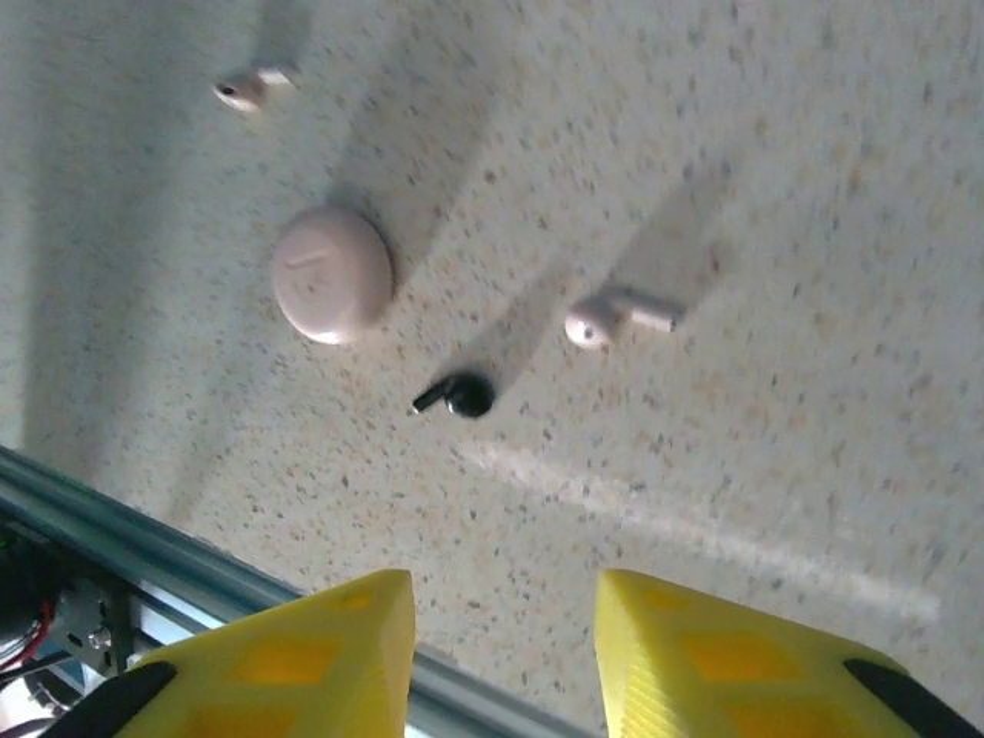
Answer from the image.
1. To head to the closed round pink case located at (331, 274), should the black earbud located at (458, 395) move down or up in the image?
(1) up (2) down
1
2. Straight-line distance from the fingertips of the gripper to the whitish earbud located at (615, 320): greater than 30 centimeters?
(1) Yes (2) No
2
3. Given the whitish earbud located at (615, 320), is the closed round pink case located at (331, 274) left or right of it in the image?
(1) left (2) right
1
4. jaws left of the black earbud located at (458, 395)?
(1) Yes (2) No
2
